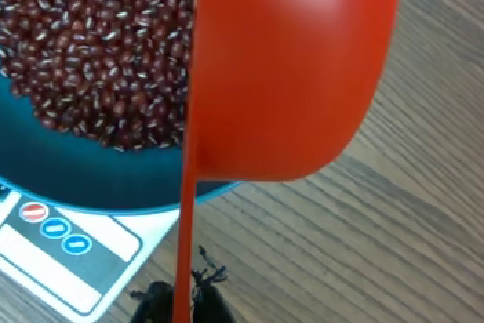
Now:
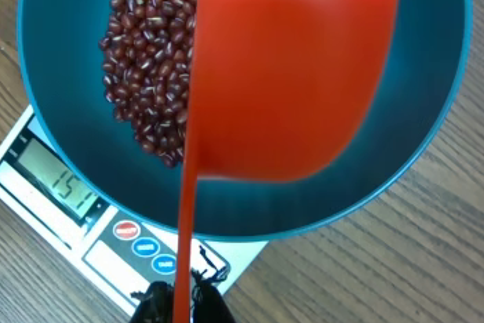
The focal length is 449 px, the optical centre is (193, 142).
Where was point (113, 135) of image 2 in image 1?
[8, 112]
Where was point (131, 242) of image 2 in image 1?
[39, 224]
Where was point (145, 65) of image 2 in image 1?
[41, 36]
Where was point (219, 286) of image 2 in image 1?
[134, 263]
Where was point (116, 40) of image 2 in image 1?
[9, 10]
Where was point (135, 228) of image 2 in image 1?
[43, 209]
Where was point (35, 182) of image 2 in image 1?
out of view
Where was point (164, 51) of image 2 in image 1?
[61, 21]
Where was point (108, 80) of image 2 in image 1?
[2, 53]
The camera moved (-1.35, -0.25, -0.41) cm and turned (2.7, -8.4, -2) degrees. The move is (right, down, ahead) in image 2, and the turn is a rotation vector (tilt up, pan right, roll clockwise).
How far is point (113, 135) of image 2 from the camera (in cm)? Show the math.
Match in image 1: (8, 112)
Lens distortion: small
With the camera's turn undone = (8, 112) rotated by (-2.7, 8.4, 2) degrees = (82, 129)
Shift in x = 82 - 113 = -31 px
Pixels from centre = 82 - 193 = -111 px
Depth = (focal length * move right - pixels from centre * move ahead) / shift = (449 * (-1.35) - (-111) * (-0.41)) / (-31) = (-606.15 - 45.51) / (-31) = -651.66 / (-31) = 21.0 cm
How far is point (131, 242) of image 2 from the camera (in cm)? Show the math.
Match in image 1: (39, 224)
Lens distortion: small
With the camera's turn undone = (39, 224) rotated by (-2.7, 8.4, 2) degrees = (105, 238)
Shift in x = 105 - 131 = -26 px
Pixels from centre = 105 - 193 = -88 px
Depth = (focal length * move right - pixels from centre * move ahead) / shift = (449 * (-1.35) - (-88) * (-0.41)) / (-26) = (-606.15 - 36.08) / (-26) = -642.23 / (-26) = 24.7 cm
